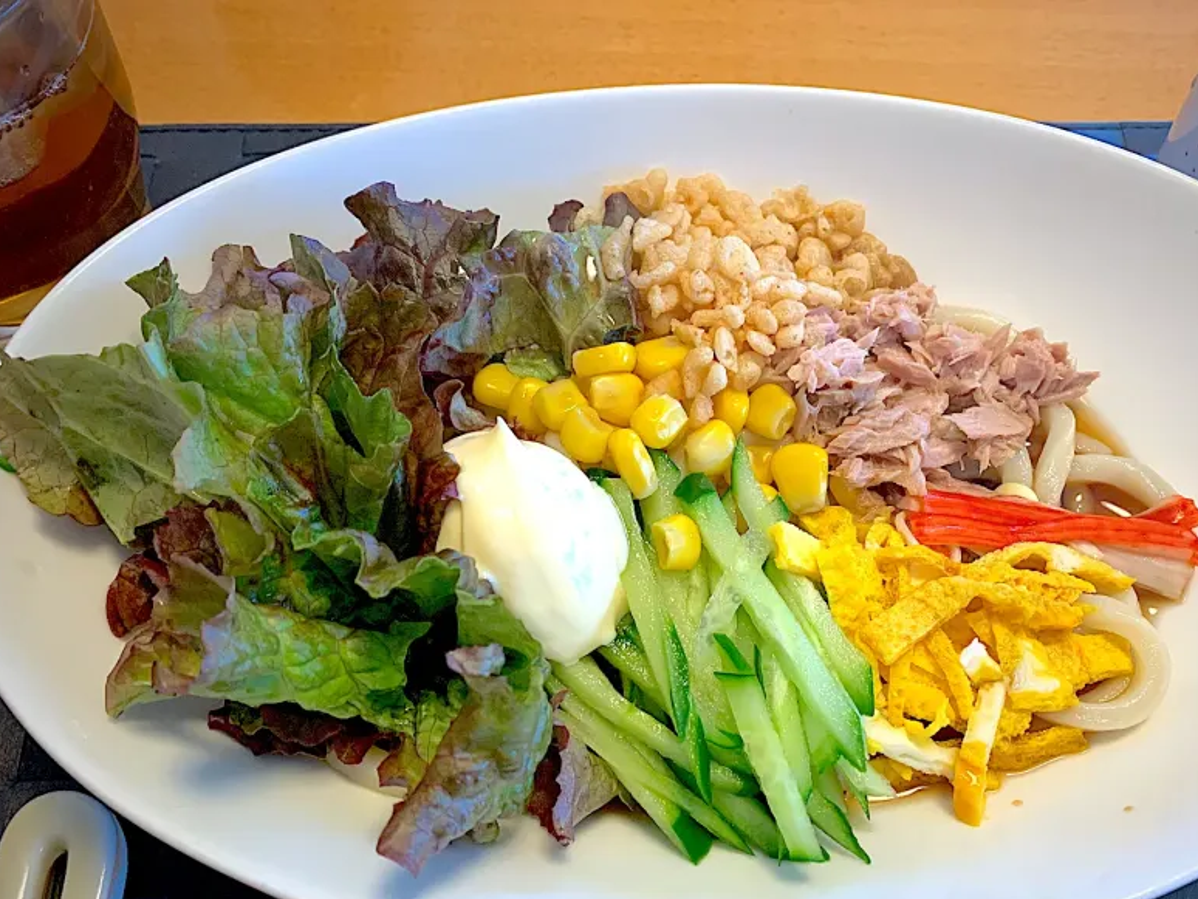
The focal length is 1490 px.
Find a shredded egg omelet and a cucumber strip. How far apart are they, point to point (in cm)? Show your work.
Shredded egg omelet: pixel (966, 652), depth ≈ 28.2 cm
Cucumber strip: pixel (657, 628), depth ≈ 27.5 cm
Gap across the image ≈ 5.9 cm
Depth gap = 28.2 - 27.5 = 0.7 cm
Straight-line distance = √(gap across the image² + depth gap²) = √(5.9² + 0.7²) = 5.9 cm
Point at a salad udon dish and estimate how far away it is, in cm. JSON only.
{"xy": [612, 516], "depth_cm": 27.4}
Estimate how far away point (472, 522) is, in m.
0.258
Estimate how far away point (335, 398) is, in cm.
26.0
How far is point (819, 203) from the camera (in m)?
0.321
